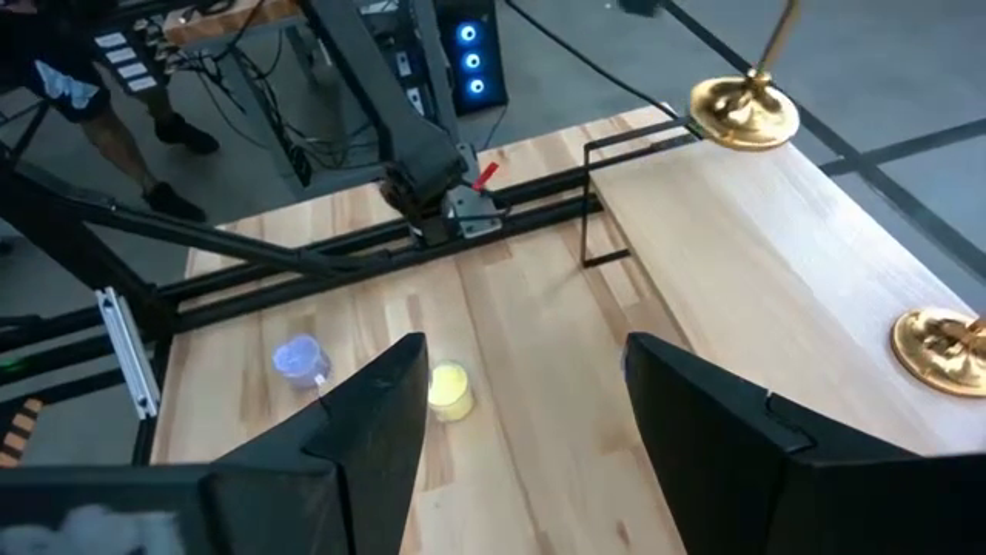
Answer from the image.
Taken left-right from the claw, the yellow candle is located 5 centimetres to the left.
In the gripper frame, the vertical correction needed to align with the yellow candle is 23 centimetres down.
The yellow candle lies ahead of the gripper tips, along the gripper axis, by 32 centimetres.
